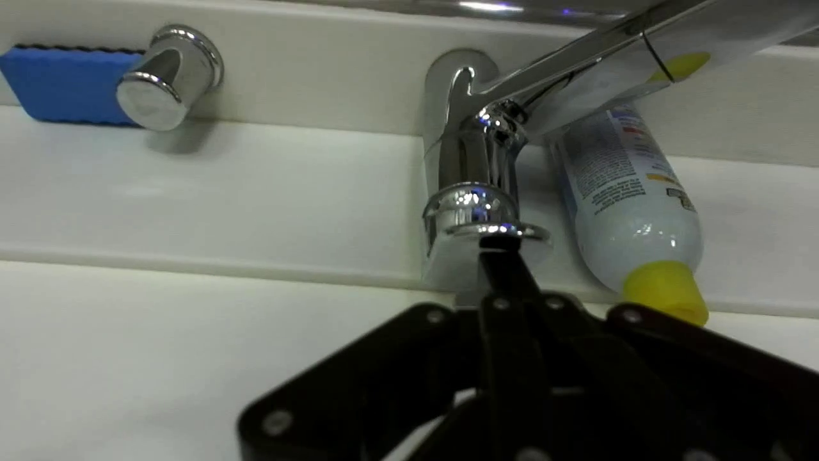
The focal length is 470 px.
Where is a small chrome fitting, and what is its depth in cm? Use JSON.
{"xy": [169, 80], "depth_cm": 31.0}
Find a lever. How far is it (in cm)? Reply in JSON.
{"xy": [495, 229], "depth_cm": 22.1}
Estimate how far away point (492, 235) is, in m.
0.221
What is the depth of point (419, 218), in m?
0.328
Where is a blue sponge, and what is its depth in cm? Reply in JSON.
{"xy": [70, 86], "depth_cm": 35.3}
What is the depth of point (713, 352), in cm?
10.5
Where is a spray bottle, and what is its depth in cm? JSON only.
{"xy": [629, 193], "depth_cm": 25.9}
